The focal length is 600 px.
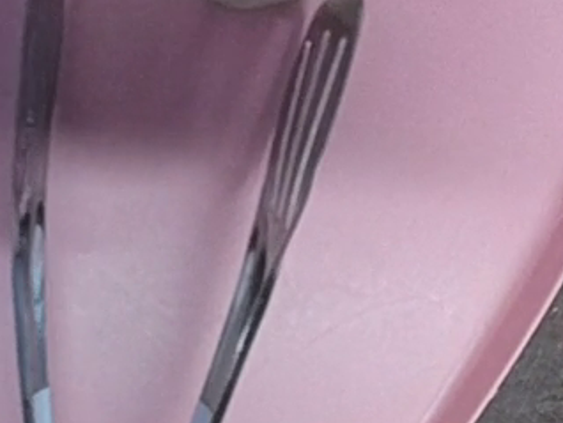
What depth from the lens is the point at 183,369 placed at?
0.169 meters

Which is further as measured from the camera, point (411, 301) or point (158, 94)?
point (411, 301)

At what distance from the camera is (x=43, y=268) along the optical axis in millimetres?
151

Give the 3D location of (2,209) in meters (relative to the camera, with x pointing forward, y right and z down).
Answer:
(0.145, -0.073, -0.002)

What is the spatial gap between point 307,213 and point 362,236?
0.72 inches

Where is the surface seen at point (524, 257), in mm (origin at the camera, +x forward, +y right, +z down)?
(185, 80, 13)

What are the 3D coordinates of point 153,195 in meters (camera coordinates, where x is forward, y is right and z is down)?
(0.154, -0.033, -0.004)

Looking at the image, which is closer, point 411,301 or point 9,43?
point 9,43

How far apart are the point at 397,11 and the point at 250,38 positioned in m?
0.041

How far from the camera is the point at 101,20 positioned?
0.453ft

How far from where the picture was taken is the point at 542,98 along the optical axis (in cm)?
17.1

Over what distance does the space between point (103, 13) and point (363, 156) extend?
0.257 feet

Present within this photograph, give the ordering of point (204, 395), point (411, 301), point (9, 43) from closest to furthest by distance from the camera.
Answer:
point (9, 43) < point (204, 395) < point (411, 301)

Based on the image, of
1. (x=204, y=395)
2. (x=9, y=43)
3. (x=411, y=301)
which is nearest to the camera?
(x=9, y=43)

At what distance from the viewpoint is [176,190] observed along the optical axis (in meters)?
0.155

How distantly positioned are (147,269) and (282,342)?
4.6 centimetres

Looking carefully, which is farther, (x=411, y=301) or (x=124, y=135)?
(x=411, y=301)

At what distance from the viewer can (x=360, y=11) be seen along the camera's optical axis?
0.477ft

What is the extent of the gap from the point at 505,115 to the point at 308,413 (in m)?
0.111

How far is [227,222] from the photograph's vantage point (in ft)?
0.526

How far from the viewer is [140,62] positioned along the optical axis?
143 millimetres

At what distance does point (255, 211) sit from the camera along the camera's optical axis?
6.35 inches

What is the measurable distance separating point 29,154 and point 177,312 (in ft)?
0.197
